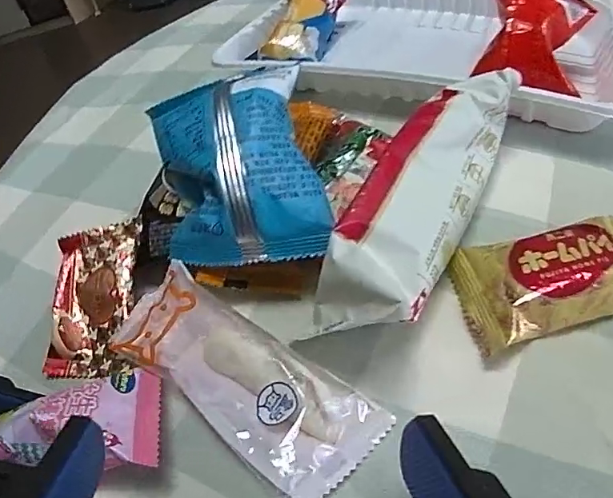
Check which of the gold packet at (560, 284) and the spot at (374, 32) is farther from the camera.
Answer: spot at (374, 32)
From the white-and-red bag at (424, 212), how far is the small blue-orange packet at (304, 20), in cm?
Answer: 22
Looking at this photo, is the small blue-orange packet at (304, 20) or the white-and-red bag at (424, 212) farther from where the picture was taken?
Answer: small blue-orange packet
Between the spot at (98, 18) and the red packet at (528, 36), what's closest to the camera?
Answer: red packet at (528, 36)
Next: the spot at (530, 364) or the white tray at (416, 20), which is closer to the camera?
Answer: spot at (530, 364)
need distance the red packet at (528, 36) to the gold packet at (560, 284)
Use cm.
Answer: 17
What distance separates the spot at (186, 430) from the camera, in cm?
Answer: 16
